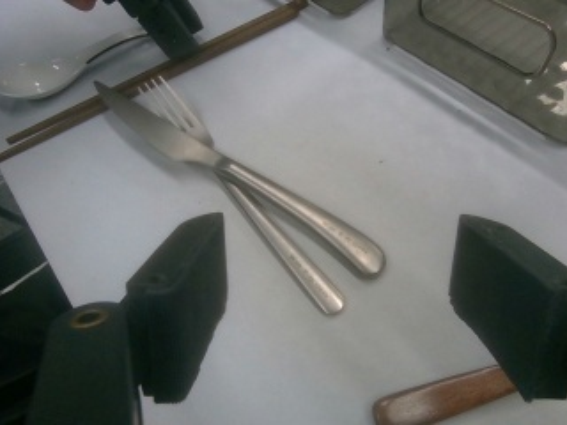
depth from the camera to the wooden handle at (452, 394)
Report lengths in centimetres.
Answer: 16.1
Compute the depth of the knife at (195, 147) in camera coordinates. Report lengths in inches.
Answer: 9.6
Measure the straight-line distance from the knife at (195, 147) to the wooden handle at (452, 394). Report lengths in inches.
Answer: 7.6
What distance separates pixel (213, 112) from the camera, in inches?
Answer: 10.7
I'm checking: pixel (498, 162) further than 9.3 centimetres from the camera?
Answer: yes
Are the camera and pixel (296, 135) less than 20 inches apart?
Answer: yes
